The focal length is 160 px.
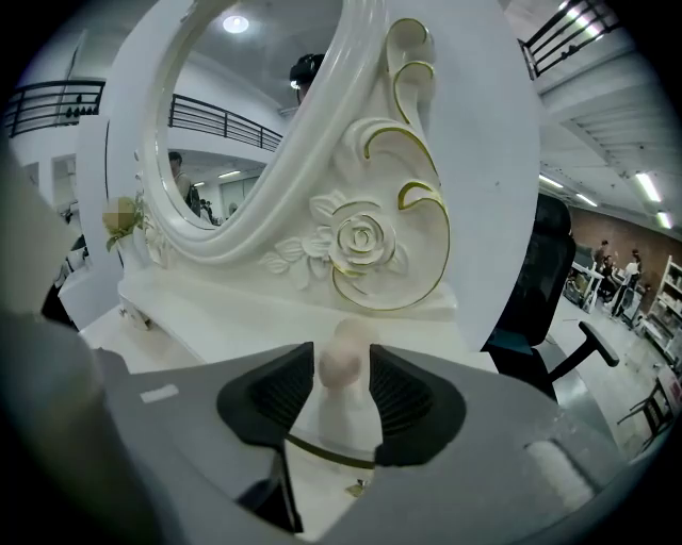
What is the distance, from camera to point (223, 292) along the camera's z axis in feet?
0.741

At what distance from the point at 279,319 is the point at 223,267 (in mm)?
127

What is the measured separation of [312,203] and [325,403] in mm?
170

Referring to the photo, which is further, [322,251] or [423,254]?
[322,251]

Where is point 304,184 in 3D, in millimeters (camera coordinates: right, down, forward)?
(-33, -77, 137)

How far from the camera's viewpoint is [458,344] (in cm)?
14.4

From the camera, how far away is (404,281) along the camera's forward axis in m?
0.149

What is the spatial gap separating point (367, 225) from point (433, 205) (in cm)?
5.9

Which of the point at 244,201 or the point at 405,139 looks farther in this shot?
the point at 244,201

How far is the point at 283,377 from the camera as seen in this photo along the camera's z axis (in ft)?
0.238

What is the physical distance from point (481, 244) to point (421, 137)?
0.379 feet

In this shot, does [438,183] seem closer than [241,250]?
Yes

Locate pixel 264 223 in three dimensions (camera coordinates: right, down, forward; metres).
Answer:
(-0.081, -0.049, 0.162)

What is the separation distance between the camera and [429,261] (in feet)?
0.447

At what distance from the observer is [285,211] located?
0.497 ft

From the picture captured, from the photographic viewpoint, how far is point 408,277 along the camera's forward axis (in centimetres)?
14.7

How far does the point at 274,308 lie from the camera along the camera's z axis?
197 mm
